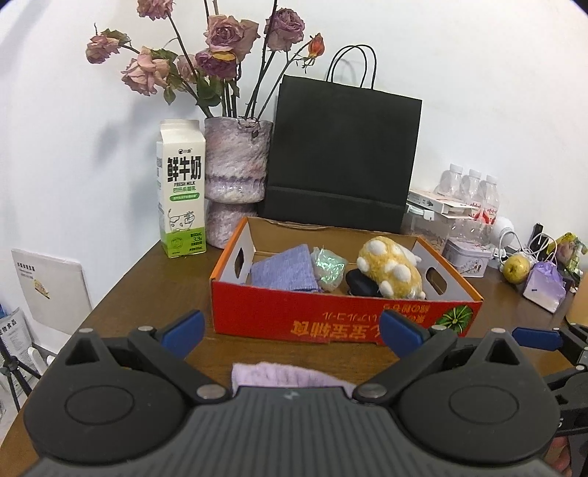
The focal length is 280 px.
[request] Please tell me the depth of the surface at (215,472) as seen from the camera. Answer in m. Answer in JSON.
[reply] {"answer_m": 0.034}
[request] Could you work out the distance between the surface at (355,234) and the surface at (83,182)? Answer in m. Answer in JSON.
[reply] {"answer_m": 0.673}
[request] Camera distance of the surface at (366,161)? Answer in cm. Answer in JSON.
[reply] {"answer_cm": 44.5}
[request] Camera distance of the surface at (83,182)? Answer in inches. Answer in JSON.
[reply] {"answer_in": 21.5}
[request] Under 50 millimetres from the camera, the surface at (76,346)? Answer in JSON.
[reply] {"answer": false}
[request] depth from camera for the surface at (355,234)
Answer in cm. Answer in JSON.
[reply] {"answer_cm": 47.8}
